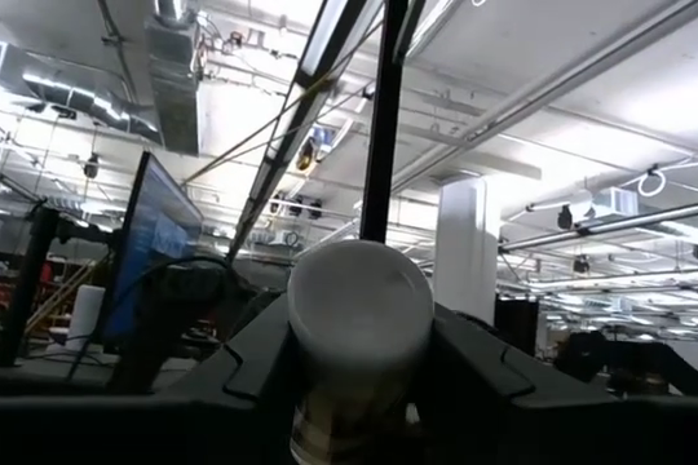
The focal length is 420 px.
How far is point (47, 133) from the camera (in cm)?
446.4
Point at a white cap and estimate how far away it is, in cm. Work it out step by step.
Position in the image: (358, 286)
Edge pixels: (287, 296), (432, 313)
Size in the image = √((432 - 287)² + (313 - 296)²) = 146 px
Real size ≈ 3.0 cm
Distance = focal length × real size / size in the image = 420 × 3.0 / 146 = 8.6 cm
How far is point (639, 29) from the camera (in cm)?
228.4
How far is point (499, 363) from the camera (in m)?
0.068
